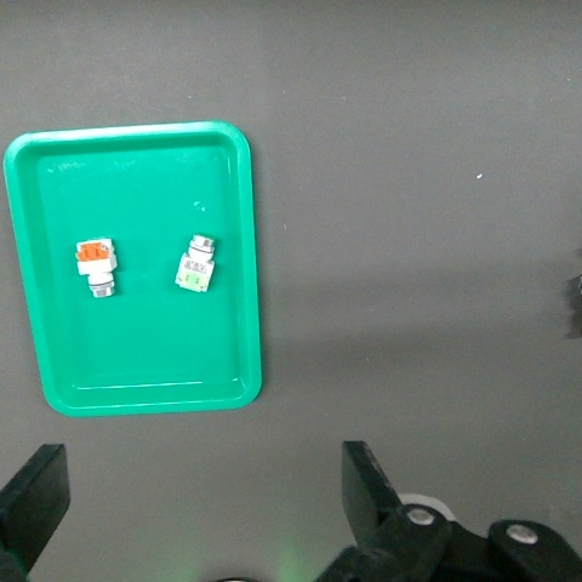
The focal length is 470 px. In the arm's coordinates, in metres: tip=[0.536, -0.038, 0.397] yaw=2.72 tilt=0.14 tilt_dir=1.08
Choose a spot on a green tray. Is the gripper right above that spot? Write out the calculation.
Green tray: pixel (158, 346)
Spot straight below the gripper: (230, 273)
Error right in the picture ≈ -0.092 m
Error up in the picture ≈ -0.091 m
Picture right, in the arm's axes = (cos(yaw), sin(yaw)) = (cos(2.72), sin(2.72)) = (-0.912, 0.409)
Picture up, in the arm's axes = (-sin(yaw), cos(yaw)) = (-0.409, -0.912)
Move = error right · picture right + error up · picture up = -0.092 · (-0.912, 0.409) + (-0.091) · (-0.409, -0.912) = (0.121, 0.045) m
Goal = tip + move = (0.536, -0.038) + (0.121, 0.045) = (0.657, 0.007) m
Length of the move = √(0.121² + 0.045²) = 0.129 m
Lined up (within 0.02 m)? 0.129 ≥ 0.02, so no
